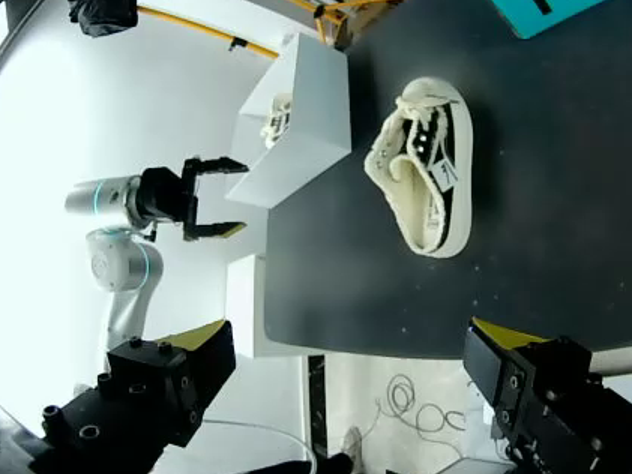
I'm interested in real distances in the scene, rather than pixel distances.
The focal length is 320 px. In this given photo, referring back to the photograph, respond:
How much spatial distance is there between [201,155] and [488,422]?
1.855m

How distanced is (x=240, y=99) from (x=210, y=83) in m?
0.228

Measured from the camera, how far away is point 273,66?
718 millimetres

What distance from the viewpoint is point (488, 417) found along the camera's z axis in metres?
0.832

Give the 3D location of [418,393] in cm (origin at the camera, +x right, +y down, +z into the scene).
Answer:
(43.2, 70.8, 123.9)

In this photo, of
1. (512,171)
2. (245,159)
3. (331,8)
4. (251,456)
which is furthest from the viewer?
(331,8)

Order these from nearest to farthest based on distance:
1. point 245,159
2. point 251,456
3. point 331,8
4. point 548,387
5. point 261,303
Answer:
point 548,387
point 245,159
point 261,303
point 251,456
point 331,8

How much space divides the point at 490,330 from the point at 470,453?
118.3 centimetres

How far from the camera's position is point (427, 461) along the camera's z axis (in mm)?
1110

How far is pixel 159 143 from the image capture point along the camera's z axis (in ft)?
5.130

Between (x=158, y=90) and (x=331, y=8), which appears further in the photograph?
(x=331, y=8)

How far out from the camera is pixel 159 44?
1.569 metres

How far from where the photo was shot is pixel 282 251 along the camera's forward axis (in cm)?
80.2

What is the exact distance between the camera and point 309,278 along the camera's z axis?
66.9 cm

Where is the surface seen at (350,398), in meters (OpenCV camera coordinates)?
(0.170, 0.907, 1.611)

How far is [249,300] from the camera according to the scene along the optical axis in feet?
4.240

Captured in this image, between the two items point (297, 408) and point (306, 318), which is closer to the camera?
point (306, 318)

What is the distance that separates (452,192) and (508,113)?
13.0 centimetres

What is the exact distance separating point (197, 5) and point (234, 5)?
0.891 ft

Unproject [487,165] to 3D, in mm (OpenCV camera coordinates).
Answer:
(210, -87, 345)

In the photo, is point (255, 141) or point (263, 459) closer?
point (255, 141)

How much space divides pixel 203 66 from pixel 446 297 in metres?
1.984

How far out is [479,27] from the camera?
1.175 ft
